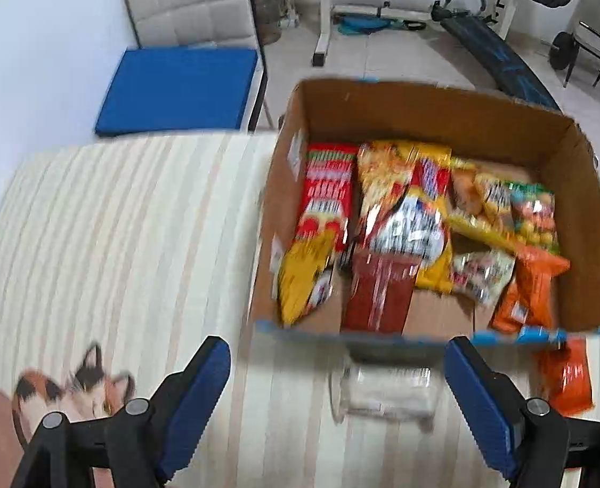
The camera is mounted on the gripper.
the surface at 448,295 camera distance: 300 mm
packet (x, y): 567,378
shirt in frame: no
